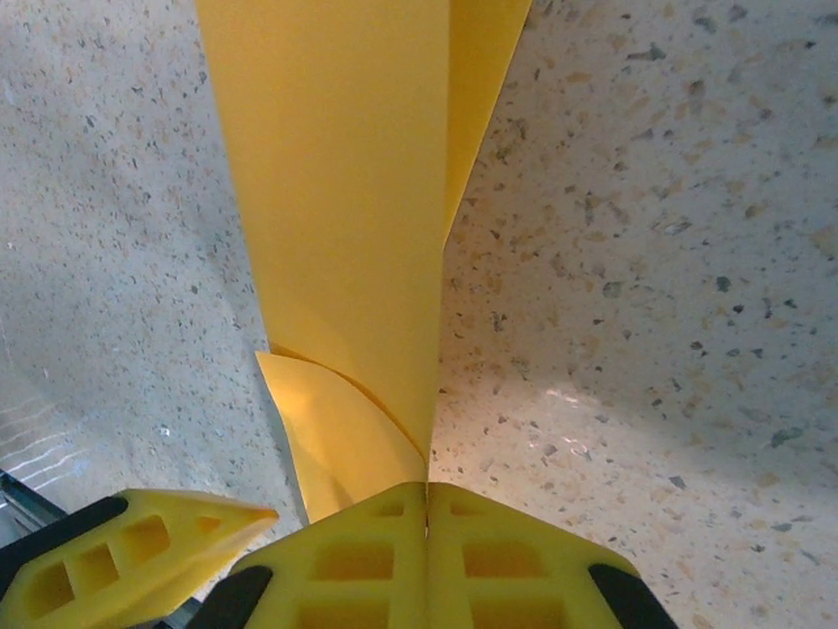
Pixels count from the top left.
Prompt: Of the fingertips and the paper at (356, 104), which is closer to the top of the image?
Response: the paper at (356, 104)

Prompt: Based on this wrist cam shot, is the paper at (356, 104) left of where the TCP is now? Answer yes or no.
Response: yes

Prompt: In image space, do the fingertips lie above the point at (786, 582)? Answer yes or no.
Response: yes

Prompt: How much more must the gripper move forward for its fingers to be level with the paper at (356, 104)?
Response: 50 millimetres

